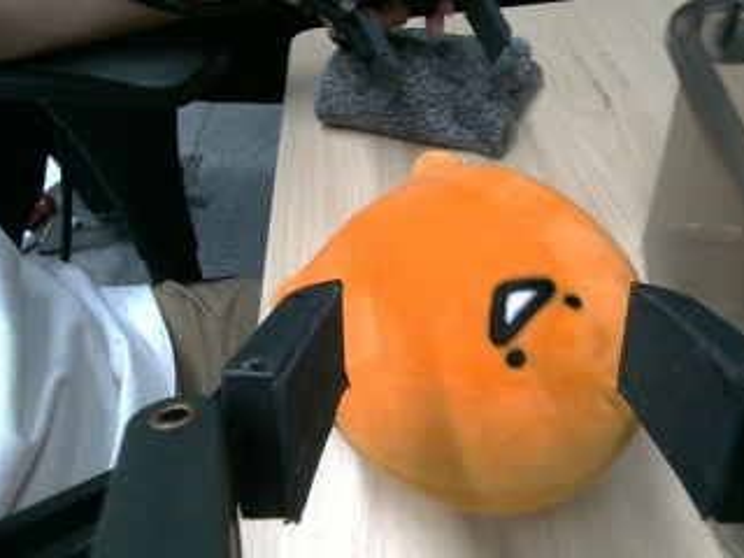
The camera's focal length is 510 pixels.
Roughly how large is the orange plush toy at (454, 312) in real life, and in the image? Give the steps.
True size ~ 12.6 cm
Opposite edges: (361, 213), (603, 471)
Apparent size = sqrt((603 - 361)**2 + (471 - 213)**2) = 354 px
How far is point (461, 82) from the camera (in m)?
0.377
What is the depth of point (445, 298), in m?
0.164
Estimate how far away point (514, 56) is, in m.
0.395
